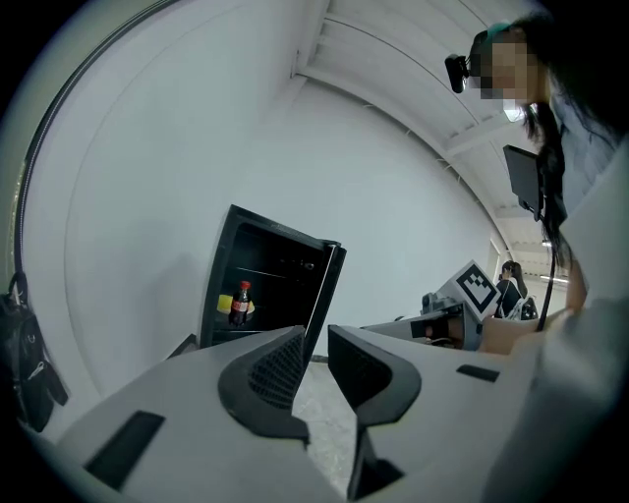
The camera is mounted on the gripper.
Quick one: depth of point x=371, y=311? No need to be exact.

1.3 m

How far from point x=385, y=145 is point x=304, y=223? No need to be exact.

1.3 m

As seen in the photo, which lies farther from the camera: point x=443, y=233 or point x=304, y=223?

point x=443, y=233

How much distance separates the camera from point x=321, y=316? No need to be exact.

0.5 m

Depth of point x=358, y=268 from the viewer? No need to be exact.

1.3 m

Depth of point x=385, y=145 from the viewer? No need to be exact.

1.3 m

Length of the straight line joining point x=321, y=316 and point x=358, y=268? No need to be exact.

0.8 m

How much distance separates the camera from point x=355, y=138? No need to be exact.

1.2 m

